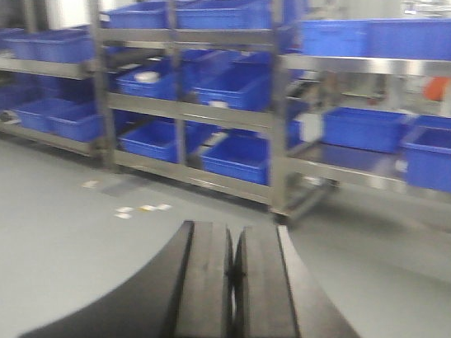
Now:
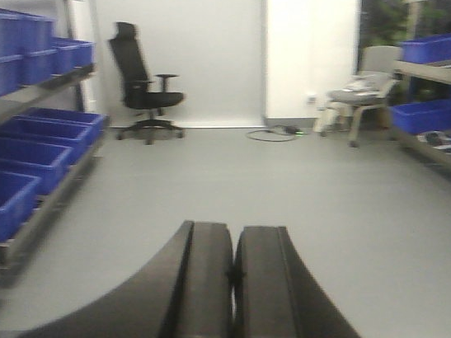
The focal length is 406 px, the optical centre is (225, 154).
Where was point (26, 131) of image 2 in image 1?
out of view
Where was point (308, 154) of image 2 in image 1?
hidden
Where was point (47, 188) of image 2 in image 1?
out of view
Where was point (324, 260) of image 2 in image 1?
[138, 231]
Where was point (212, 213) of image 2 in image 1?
[25, 211]
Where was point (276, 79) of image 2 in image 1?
hidden
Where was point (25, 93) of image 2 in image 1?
out of view
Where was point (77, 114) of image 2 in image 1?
out of view
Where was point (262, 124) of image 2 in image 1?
hidden
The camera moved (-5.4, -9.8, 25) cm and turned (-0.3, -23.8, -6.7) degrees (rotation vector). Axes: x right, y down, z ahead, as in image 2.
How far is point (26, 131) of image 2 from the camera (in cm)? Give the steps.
Match in image 1: out of view, so can't triangulate
Estimated depth: about 278.5 cm
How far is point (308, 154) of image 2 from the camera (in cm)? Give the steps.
Match in image 1: hidden, so can't triangulate
Estimated depth: about 326.4 cm
